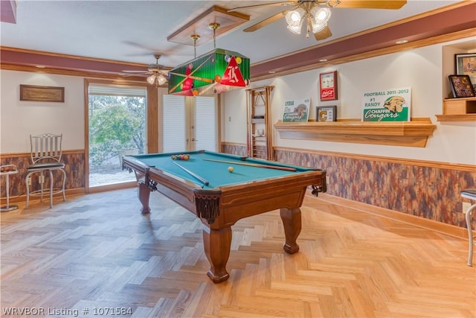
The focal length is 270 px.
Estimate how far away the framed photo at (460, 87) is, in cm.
301.8
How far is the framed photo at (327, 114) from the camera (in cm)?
444.5
